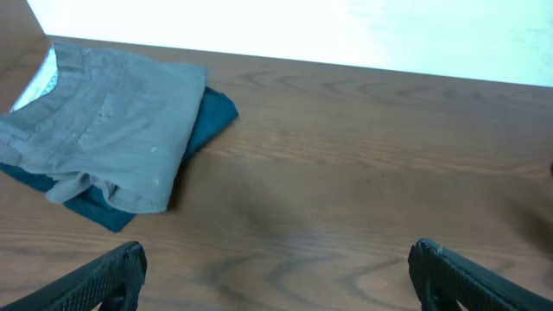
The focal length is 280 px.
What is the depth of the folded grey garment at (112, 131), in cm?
39.0
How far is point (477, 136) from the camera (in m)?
0.649
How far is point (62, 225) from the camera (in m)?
0.415
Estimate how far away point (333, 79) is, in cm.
71.6
